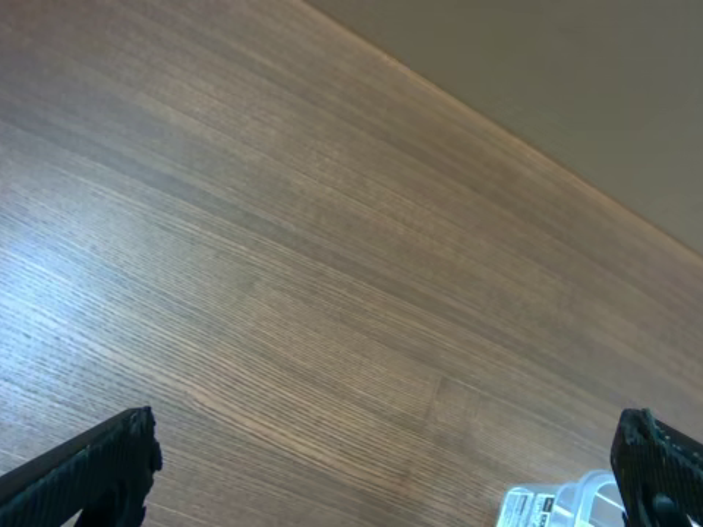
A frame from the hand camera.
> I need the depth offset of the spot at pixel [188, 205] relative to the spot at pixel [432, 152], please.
Roughly -9.2 cm.
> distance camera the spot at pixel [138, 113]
38.3 cm, roughly.
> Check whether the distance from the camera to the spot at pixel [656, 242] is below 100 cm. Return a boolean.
True
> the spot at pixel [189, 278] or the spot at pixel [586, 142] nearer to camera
Looks like the spot at pixel [189, 278].
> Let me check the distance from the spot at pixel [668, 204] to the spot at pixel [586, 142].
12.1 cm or so.
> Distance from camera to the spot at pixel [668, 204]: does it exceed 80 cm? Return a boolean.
False
